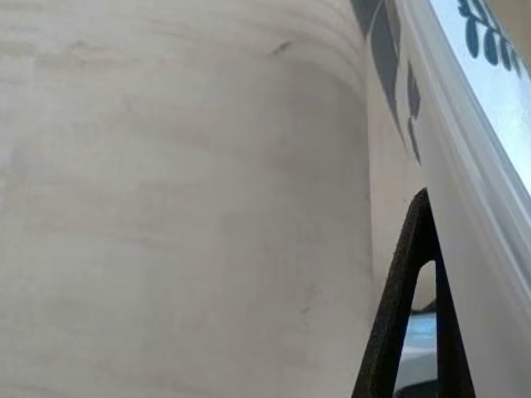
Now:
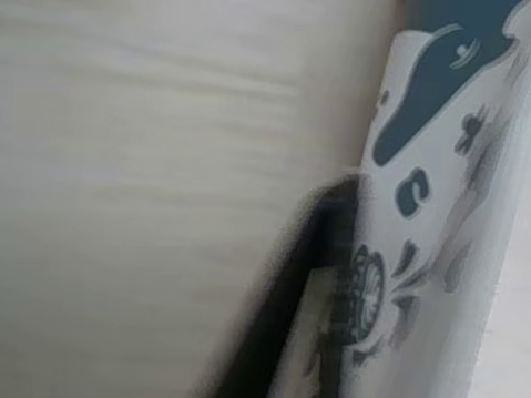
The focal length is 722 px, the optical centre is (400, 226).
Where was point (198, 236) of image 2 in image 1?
out of view
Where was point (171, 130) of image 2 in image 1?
out of view
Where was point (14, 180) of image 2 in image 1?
out of view
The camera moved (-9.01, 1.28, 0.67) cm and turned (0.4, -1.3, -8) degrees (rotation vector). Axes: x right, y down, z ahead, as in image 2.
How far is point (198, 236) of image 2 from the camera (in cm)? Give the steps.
Same point in image 1: out of view, so can't triangulate
Depth ≈ 20.4 cm
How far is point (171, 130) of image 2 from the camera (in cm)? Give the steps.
Same point in image 1: out of view, so can't triangulate
Depth ≈ 21.5 cm
